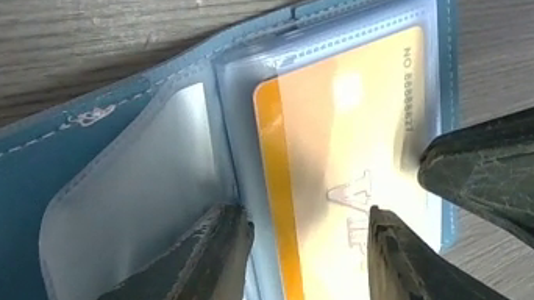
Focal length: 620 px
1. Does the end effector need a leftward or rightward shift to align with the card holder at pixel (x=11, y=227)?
Left.
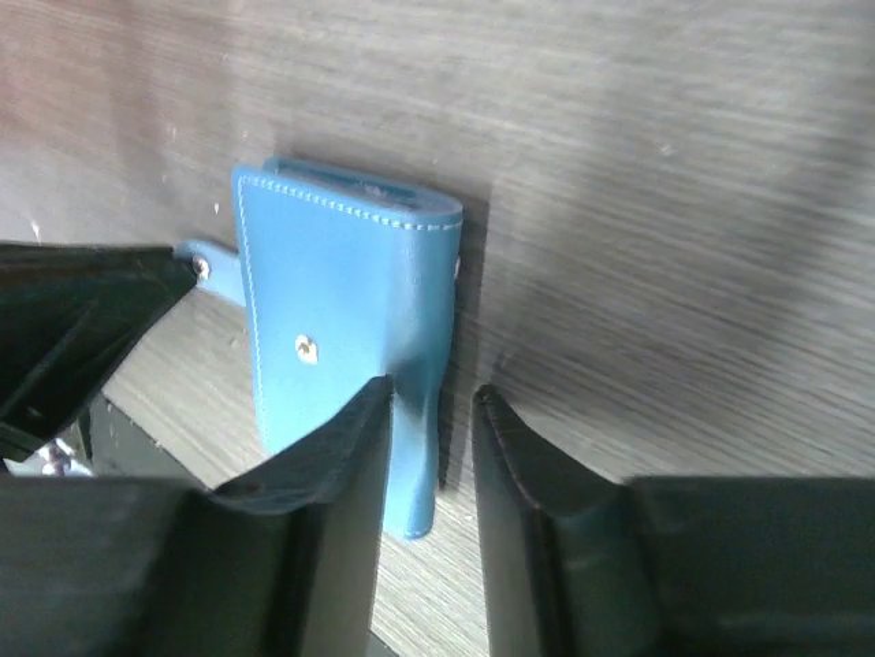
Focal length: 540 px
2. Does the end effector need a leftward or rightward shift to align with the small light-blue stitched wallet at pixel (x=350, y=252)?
Left.
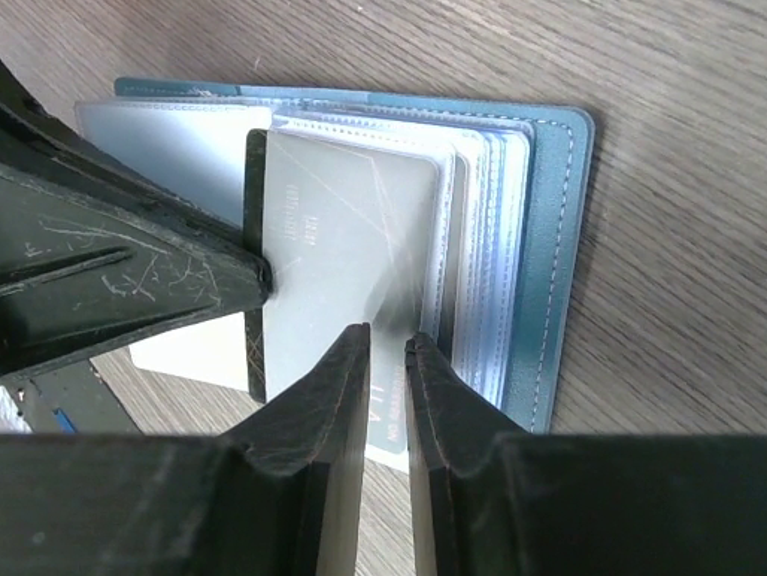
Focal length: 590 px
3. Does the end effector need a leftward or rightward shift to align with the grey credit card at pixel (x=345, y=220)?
Left.
